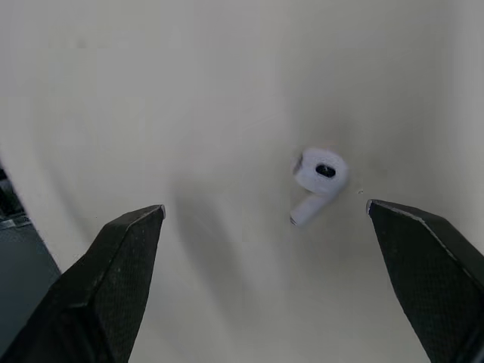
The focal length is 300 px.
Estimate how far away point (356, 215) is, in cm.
10.3
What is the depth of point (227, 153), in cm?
10.6
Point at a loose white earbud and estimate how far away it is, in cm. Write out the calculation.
Location: (318, 181)
Edges: (318, 212), (322, 149)
Span in pixels = √((322 - 318)² + (212 - 149)²) = 63 px
Physical span ≈ 2.3 cm
Distance from the camera = focal length × physical span / span in pixels = 300 × 2.3 / 63 = 11.0 cm
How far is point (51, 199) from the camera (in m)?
0.130
